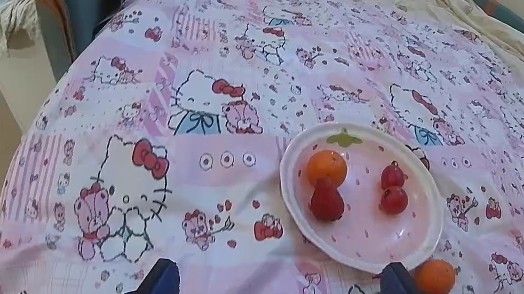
Not the length, the width: how wide is the strawberry at (328, 206)? Around 33mm across.
What is the distance between the camera and the pink plate? 299mm or so.
